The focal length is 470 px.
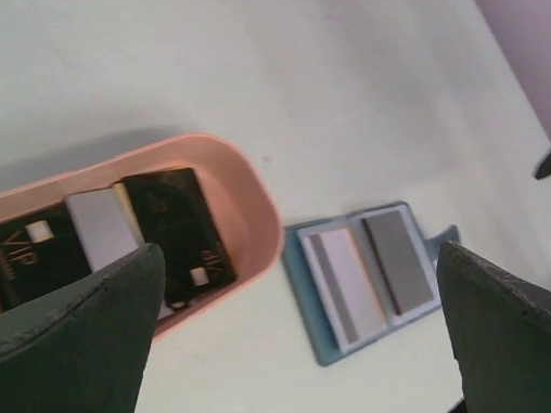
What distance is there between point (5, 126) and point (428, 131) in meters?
0.406

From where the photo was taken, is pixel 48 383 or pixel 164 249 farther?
pixel 164 249

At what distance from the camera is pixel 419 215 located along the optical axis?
45.1 cm

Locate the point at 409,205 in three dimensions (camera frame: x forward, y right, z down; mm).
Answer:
(438, 128, -1)

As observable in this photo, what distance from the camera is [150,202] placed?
0.301m

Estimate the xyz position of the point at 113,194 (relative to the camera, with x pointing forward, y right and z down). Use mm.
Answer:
(291, -98, -7)

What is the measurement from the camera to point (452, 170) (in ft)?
1.678

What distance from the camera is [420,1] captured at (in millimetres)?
616

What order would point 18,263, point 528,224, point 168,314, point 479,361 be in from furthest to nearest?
1. point 528,224
2. point 168,314
3. point 18,263
4. point 479,361

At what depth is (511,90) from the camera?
2.195ft

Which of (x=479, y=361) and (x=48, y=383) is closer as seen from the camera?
(x=48, y=383)

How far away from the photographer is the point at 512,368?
0.094m

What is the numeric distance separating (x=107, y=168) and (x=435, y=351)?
0.998ft

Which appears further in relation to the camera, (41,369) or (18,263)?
(18,263)

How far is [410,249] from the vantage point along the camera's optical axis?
410 mm

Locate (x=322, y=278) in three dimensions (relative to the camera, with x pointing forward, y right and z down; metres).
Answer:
(0.347, 0.036, 0.053)

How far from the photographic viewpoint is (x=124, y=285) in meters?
0.119

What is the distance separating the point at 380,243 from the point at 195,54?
218mm

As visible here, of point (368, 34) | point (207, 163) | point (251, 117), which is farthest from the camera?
point (368, 34)

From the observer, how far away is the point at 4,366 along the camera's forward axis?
2.90 inches

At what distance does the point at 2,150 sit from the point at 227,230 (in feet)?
0.469

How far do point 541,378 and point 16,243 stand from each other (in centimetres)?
25.3

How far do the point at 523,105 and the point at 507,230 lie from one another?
0.252 metres
